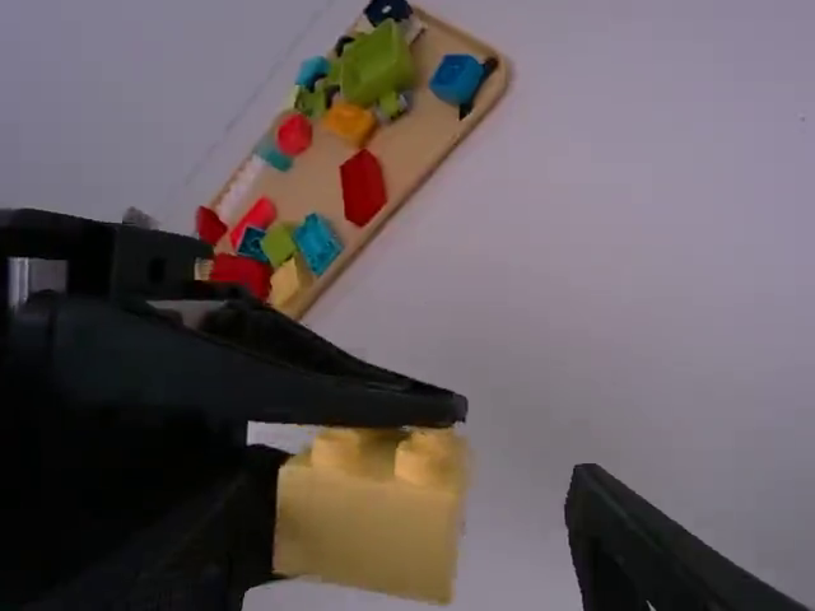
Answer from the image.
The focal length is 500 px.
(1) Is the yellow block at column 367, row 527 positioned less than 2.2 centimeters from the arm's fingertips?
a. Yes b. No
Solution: a
